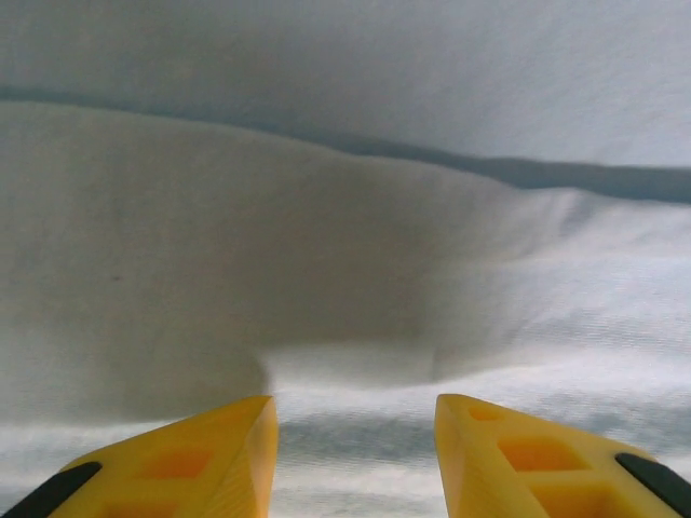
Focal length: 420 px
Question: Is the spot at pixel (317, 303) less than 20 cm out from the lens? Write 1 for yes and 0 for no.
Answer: 1

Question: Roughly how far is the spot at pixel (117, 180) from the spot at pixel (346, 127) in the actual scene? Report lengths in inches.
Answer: 1.6 in

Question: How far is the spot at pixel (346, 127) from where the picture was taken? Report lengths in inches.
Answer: 3.0 in

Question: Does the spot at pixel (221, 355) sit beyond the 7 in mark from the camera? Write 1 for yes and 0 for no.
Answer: 0

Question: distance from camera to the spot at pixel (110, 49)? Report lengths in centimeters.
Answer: 6.5 cm

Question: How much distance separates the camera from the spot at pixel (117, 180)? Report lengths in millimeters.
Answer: 74 mm

